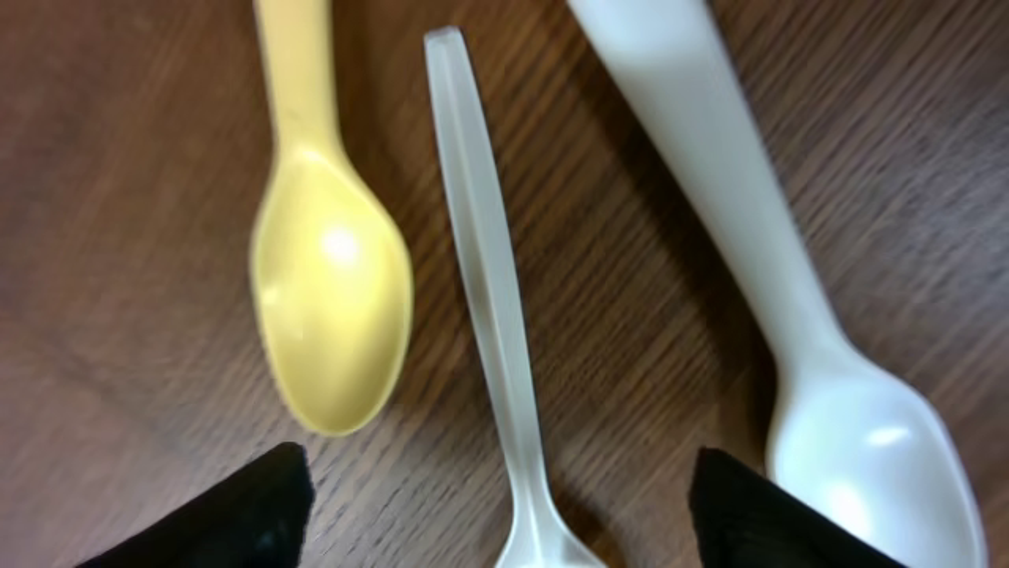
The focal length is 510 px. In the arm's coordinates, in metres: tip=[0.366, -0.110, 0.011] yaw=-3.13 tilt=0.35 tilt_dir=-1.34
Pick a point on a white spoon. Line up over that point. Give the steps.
White spoon: pixel (863, 458)
Going straight down, the gripper lands at: (505, 433)
Error right in the image ≈ 0.073 m
Error up in the image ≈ -0.001 m
Image right, in the arm's axes = (cos(yaw), sin(yaw)) = (cos(-3.13), sin(-3.13)) = (-1.000, -0.012)
Image up, in the arm's axes = (-sin(yaw), cos(yaw)) = (0.012, -1.000)
Move = error right * image right + error up * image up = 0.073 * (-1.000, -0.012) + (-0.001) * (0.012, -1.000) = (-0.073, 0.000) m
New position = tip + move = (0.366, -0.110) + (-0.073, 0.000) = (0.293, -0.110) m
Length of the move = sqrt((-0.073)^2 + 0.000^2) = 0.073 m
Lined up to begin with (within 0.02 m)? 0.073 >= 0.02, so no
